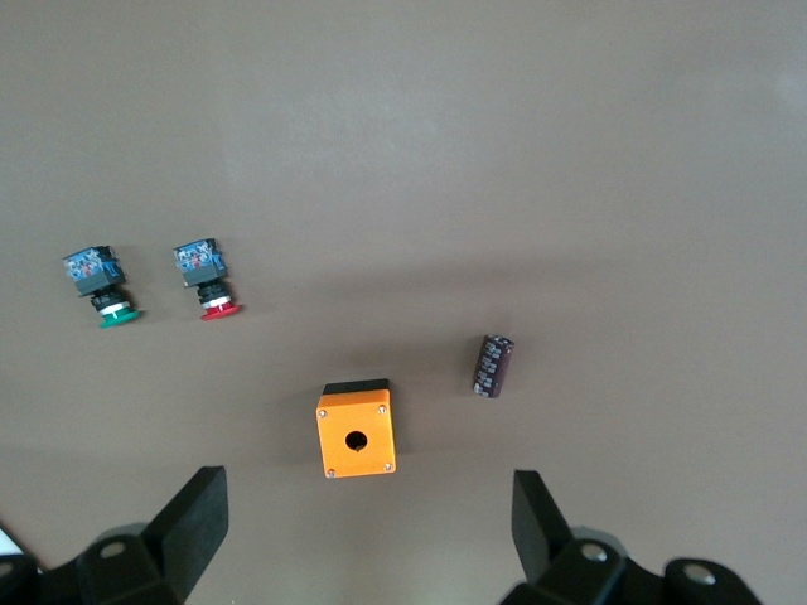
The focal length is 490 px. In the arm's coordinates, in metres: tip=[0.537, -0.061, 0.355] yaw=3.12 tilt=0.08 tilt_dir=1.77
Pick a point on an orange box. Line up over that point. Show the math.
Orange box: pixel (354, 410)
Where the gripper would land: (386, 295)
Offset right in the image: about -0.033 m
Offset up in the image: about -0.104 m
Image right, in the arm's axes = (cos(yaw), sin(yaw)) = (cos(3.12), sin(3.12)) = (-1.000, 0.022)
Image up, in the arm's axes = (-sin(yaw), cos(yaw)) = (-0.022, -1.000)
Move = offset right * image right + offset up * image up = -0.033 * (-1.000, 0.022) + (-0.104) * (-0.022, -1.000) = (0.035, 0.103) m
Target = tip + move = (0.537, -0.061) + (0.035, 0.103) = (0.572, 0.042) m
Length of the move = sqrt(0.035^2 + 0.103^2) = 0.109 m
Lined up before moving (within 0.02 m)? 0.109 >= 0.02, so no
